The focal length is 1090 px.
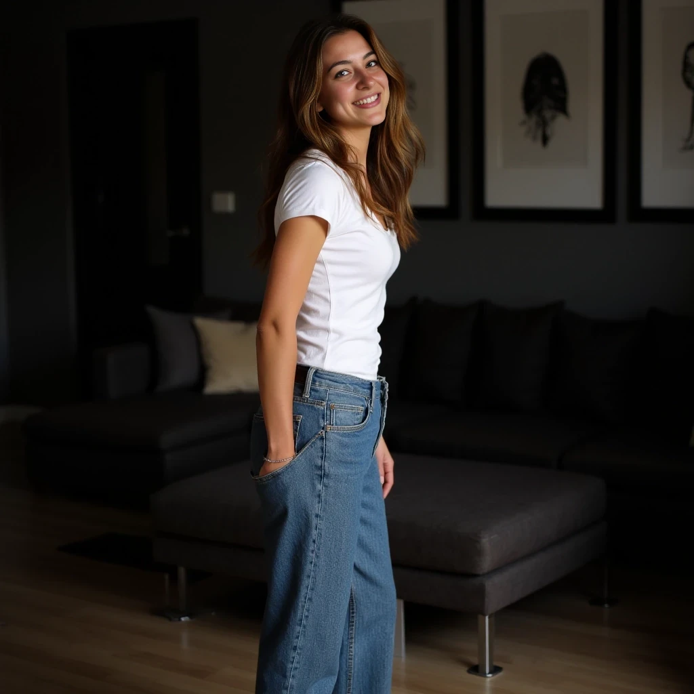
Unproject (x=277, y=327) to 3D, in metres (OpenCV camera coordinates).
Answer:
(-0.12, -0.03, 1.85)

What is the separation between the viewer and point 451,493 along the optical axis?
11.0 ft

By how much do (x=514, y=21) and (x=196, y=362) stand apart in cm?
224

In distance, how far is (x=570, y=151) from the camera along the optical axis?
4957 mm

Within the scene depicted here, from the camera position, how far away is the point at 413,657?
3.22 m

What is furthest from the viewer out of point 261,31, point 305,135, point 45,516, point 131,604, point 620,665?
point 261,31

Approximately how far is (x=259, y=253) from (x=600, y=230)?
3.13 meters

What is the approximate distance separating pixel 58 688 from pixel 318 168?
1897mm

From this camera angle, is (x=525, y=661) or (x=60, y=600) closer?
(x=525, y=661)

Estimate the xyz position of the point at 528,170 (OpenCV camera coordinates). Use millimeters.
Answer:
(848, -826, 5078)

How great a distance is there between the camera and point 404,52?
5.34 meters

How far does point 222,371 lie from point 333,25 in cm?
343

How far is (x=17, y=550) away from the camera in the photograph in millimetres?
4320

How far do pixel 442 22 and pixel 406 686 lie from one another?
3337 mm

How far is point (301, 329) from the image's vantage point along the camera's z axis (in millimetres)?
1943

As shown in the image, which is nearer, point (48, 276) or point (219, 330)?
point (219, 330)

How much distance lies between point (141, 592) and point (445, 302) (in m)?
2.25

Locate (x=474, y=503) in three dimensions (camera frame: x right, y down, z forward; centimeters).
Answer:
(38, 47, 323)

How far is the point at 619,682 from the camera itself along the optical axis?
9.89ft

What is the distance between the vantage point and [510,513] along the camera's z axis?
10.3 feet

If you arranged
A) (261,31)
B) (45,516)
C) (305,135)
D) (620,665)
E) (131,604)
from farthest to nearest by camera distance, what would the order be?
(261,31) > (45,516) > (131,604) > (620,665) > (305,135)

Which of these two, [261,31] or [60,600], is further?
[261,31]

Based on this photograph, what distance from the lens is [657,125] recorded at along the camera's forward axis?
15.5 ft
